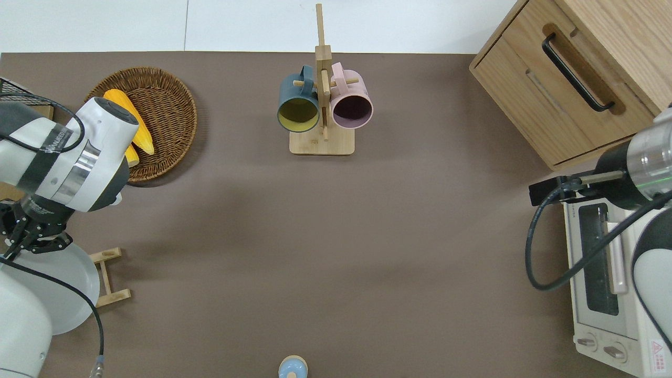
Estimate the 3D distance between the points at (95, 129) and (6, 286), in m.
0.237
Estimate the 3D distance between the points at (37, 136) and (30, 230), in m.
0.269
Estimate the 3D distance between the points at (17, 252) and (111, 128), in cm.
32.6
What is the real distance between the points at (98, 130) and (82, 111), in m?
0.053
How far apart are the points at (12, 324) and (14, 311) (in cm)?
1.3
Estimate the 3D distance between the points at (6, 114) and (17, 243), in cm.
32.9
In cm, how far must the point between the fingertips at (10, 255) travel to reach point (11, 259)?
1.5
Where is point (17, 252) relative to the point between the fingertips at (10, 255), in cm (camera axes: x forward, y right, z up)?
-1.4, 2.5, 0.9
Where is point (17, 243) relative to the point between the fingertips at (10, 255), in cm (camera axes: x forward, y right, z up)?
-1.1, 2.2, 2.3
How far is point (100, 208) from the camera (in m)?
0.517
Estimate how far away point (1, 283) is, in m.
0.376
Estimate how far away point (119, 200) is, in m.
0.662
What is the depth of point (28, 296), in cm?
38.9
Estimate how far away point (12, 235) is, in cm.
62.6
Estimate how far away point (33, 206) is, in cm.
58.2
